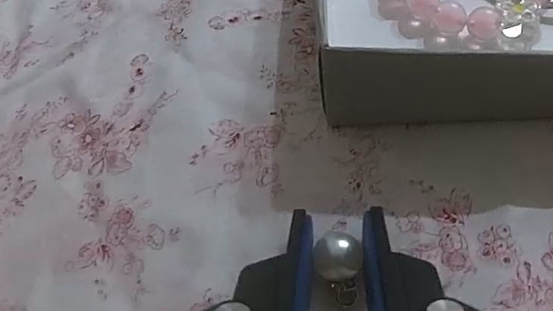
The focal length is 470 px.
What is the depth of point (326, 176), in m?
0.140
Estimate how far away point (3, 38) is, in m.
0.190
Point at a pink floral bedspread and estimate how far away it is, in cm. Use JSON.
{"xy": [53, 137], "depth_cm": 15.2}
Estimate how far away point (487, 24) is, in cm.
16.5
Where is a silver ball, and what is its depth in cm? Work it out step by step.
Location: (337, 254)
Opposite edges: (337, 231), (337, 282)
Apparent span = 282 − 231 = 51 px
Actual span ≈ 1.3 cm
Depth = focal length × actual span / apparent span = 470 × 1.3 / 51 = 12.0 cm
